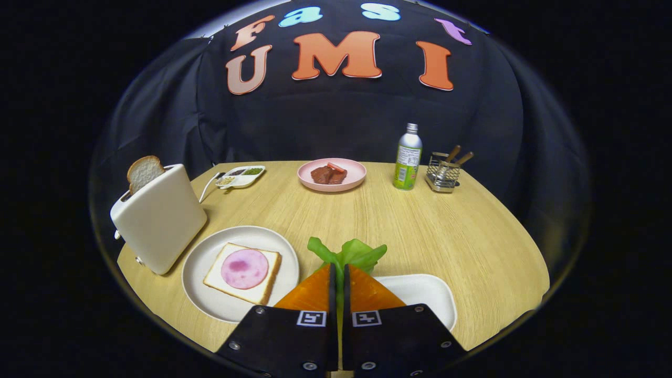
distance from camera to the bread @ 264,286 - 177mm
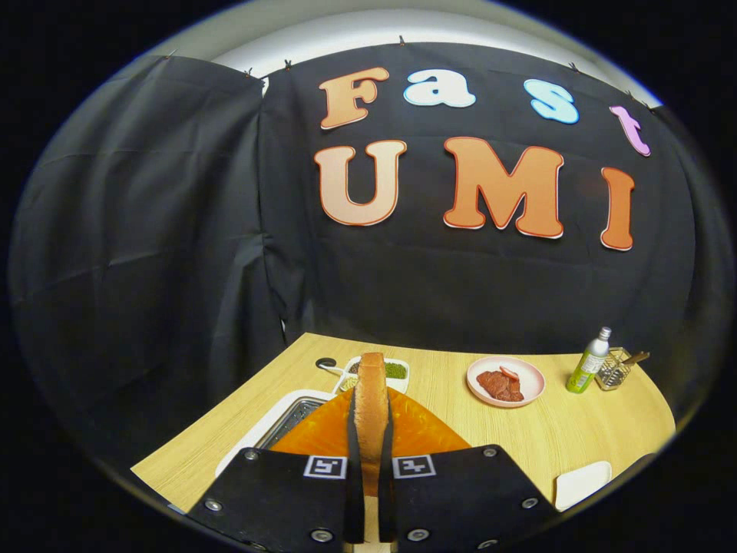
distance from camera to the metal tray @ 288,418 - 242mm
